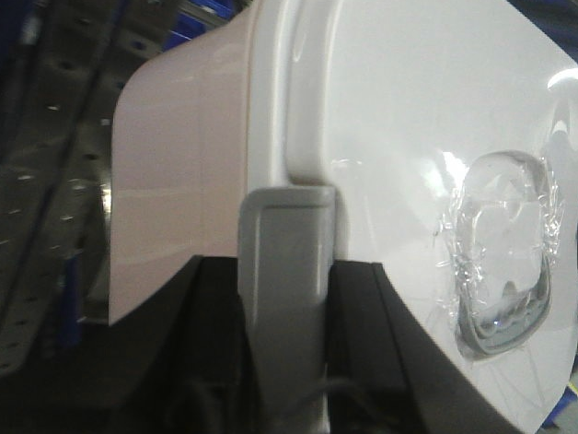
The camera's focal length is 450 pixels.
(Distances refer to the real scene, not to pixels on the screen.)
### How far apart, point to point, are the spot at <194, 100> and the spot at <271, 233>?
Roughly 7 centimeters in a straight line.

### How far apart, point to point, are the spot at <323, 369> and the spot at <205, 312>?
Roughly 3 centimeters in a straight line.

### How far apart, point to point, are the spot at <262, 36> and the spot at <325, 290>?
Roughly 7 centimeters in a straight line.

